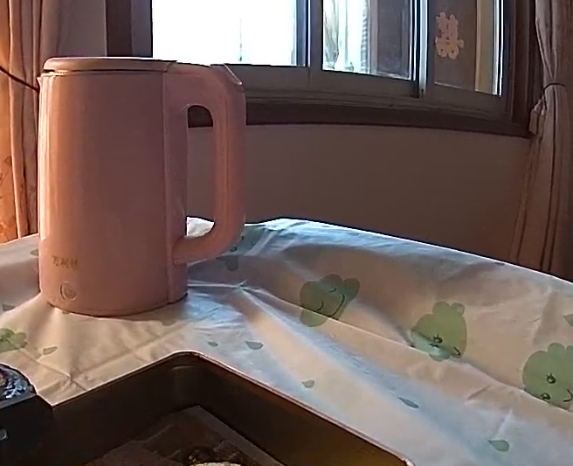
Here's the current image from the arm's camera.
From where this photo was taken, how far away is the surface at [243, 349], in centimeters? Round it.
38 cm.
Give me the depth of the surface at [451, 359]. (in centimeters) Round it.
36 cm.
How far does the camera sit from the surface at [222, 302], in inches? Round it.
18 in.
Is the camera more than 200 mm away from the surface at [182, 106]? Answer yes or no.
Yes.
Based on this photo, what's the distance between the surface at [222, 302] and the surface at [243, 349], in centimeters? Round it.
8 cm.
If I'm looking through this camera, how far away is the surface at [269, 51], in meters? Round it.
1.47 m.
